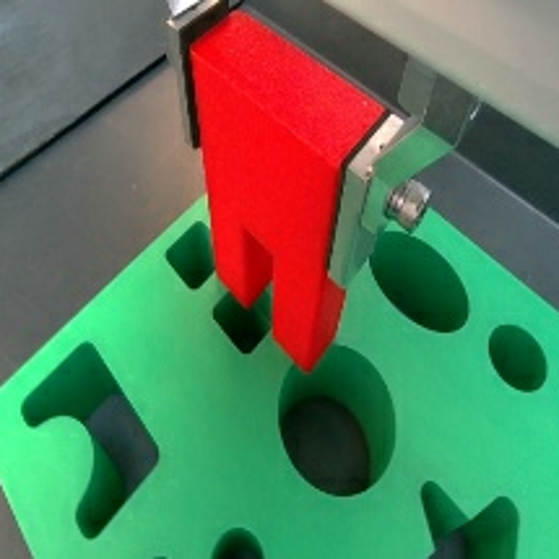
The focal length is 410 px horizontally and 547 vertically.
viewer distance to the red block at (276,175) = 13 centimetres
the surface at (396,165) z-depth = 10 centimetres
the green block at (81,487) depth (from camera) = 17 centimetres
which farther the surface at (430,378) vs the surface at (61,529) = the surface at (430,378)
the surface at (61,505) z-depth = 16 centimetres
the surface at (243,152) range from camera = 14 centimetres
depth to the surface at (123,172) = 31 centimetres
the surface at (237,417) camera depth = 18 centimetres
